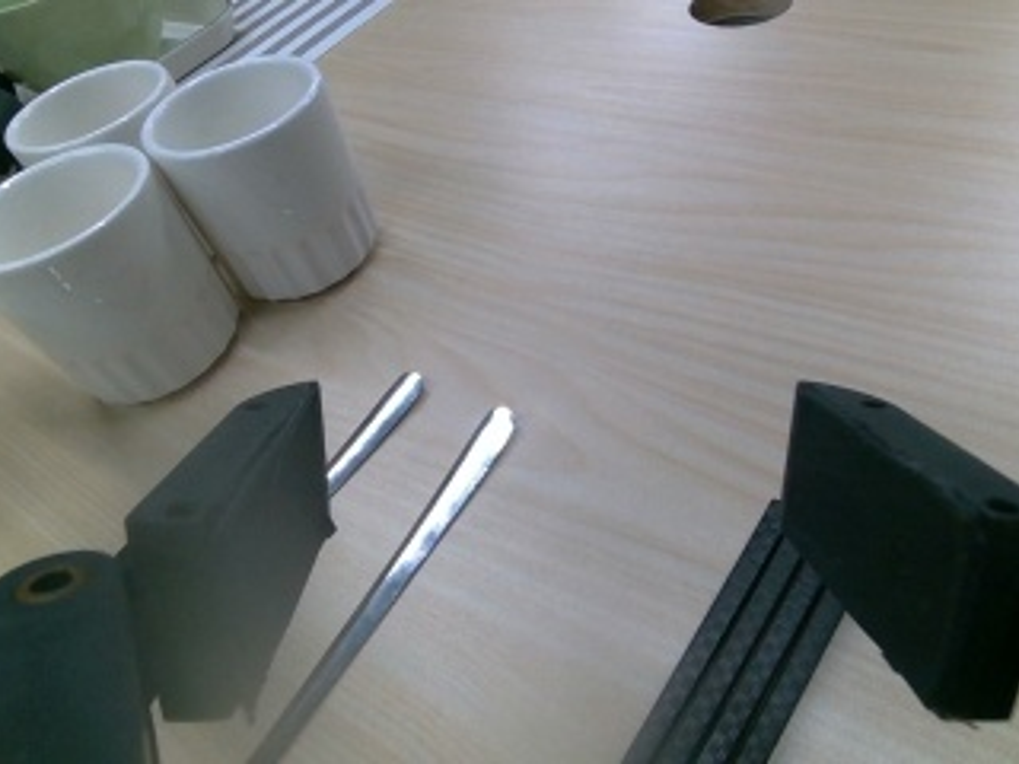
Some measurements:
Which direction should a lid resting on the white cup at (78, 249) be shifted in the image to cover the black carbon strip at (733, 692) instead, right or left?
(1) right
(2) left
1
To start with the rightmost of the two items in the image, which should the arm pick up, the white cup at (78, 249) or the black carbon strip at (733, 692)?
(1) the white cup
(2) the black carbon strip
2
